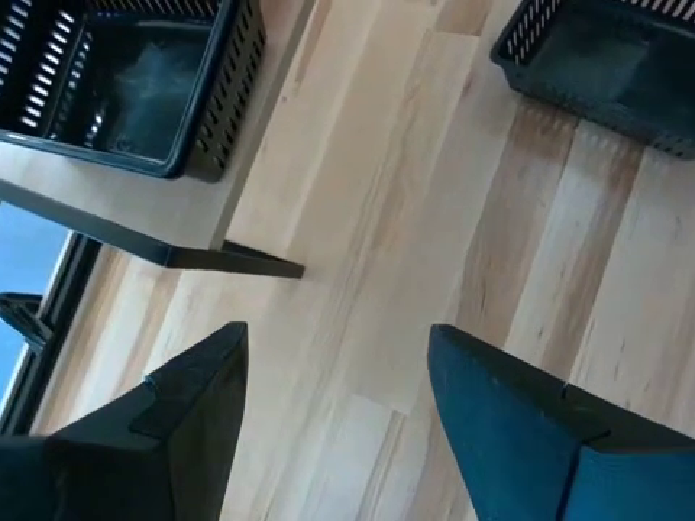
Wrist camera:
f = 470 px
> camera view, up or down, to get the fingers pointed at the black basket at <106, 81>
up
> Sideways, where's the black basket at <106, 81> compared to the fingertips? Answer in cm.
12.9 left
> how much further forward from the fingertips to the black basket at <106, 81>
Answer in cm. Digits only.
20.2
